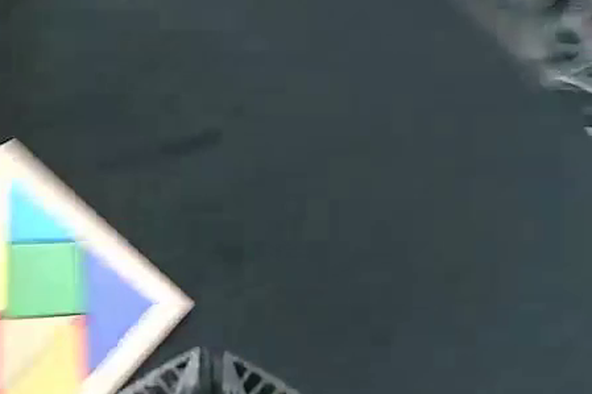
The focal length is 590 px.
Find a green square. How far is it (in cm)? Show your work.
Position in the image: (44, 270)
Edges: (44, 243), (44, 315)
Span in the image = 315 - 243 = 72 px
Physical span ≈ 3.4 cm
Distance from the camera = focal length * physical span / span in the image = 590 * 3.4 / 72 = 27.9 cm
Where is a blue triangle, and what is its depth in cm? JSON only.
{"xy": [32, 223], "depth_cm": 28.0}
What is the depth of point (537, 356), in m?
0.36
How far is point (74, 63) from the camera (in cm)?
30.5
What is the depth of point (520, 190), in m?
0.39
